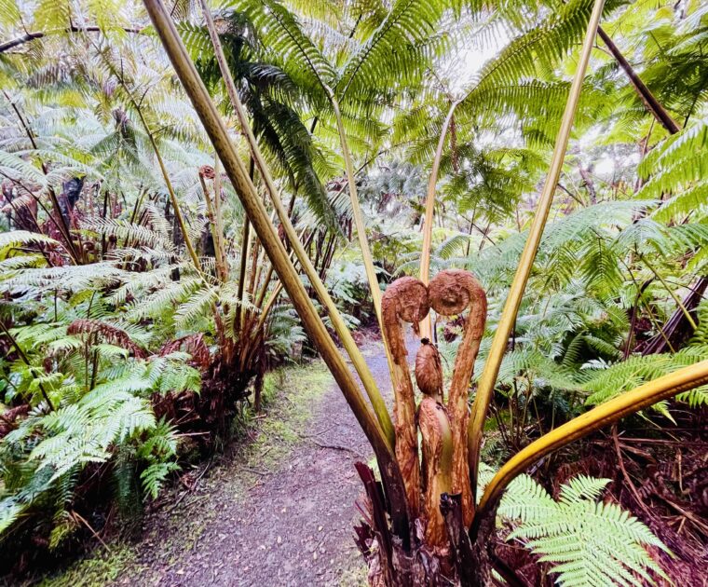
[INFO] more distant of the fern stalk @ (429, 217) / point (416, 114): Point (416, 114)
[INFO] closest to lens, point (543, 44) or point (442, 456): Point (442, 456)
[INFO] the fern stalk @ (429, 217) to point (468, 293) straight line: 0.298 m
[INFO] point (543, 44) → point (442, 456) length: 0.923 m
